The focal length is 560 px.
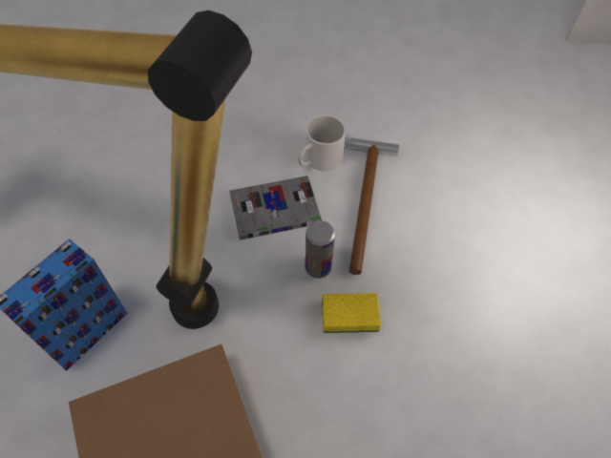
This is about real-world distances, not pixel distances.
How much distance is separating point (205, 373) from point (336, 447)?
25.0 centimetres

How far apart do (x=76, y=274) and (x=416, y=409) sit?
0.605 m

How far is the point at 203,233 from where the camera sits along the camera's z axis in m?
0.782

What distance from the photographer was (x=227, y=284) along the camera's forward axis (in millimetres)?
1094

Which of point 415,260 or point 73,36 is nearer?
point 73,36

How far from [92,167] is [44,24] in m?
0.540

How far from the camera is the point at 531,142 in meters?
1.299

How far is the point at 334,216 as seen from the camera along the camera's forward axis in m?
1.183

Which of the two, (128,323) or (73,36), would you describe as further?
(128,323)

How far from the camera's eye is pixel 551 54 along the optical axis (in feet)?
4.796

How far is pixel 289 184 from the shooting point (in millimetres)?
1208

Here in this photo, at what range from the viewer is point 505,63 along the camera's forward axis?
1443 mm

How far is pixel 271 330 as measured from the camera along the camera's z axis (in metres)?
1.044

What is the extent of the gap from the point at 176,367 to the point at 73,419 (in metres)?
0.173

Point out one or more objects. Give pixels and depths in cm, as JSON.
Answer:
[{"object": "box", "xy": [64, 304], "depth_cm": 88.8}, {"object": "hammer", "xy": [367, 196], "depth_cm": 118.1}, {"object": "sponge", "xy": [350, 313], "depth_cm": 103.3}, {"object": "can", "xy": [319, 249], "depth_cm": 100.5}]

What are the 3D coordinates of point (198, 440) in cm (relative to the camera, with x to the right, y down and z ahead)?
(-16.7, 32.9, 87.5)

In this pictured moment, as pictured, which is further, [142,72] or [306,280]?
[306,280]

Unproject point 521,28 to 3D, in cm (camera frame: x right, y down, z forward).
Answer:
(58.5, -54.3, 151.9)
